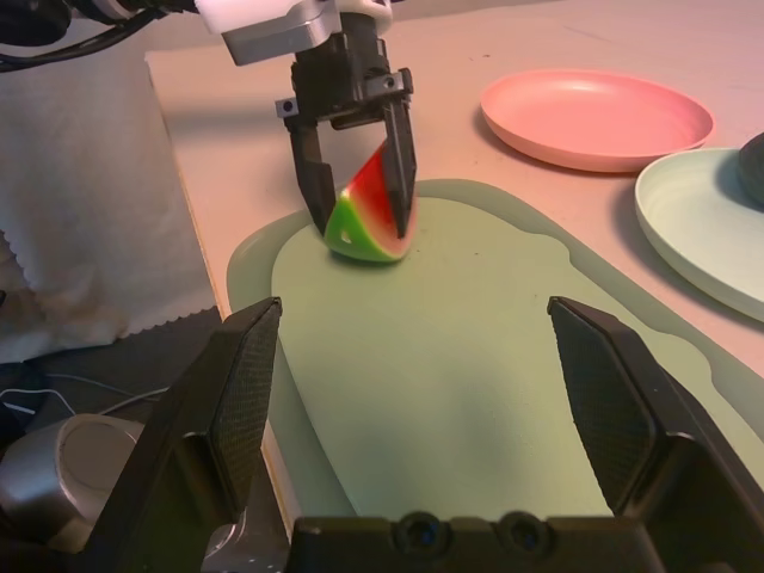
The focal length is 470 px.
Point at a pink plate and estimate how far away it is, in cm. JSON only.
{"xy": [585, 119], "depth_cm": 42.3}
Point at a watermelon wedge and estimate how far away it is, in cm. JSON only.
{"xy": [362, 232], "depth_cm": 26.4}
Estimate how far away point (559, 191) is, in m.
0.349
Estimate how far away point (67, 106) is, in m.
0.813
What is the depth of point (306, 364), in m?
0.236
